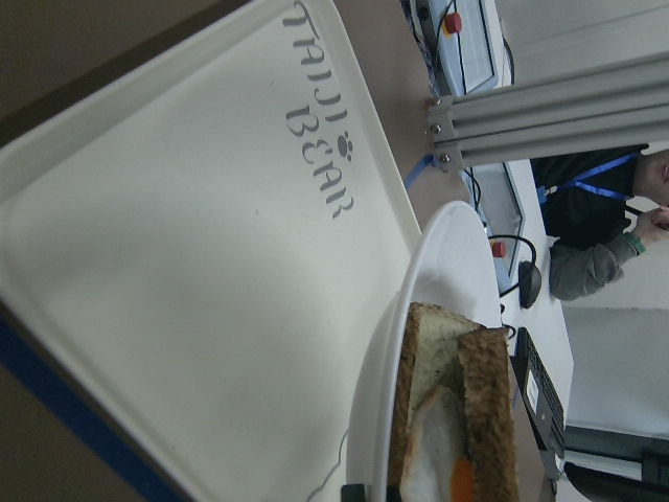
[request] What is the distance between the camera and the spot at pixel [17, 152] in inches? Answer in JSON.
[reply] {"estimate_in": 6.5}
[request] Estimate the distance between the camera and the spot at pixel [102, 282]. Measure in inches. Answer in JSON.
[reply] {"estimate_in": 7.5}
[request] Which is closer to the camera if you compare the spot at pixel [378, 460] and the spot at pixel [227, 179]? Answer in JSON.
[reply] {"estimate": "spot at pixel [378, 460]"}
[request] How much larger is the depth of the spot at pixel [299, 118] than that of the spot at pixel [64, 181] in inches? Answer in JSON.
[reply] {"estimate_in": 4.6}
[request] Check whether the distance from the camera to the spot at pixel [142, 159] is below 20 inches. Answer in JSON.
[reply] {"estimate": true}
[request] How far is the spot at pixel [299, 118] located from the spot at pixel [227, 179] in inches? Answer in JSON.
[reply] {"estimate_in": 2.9}
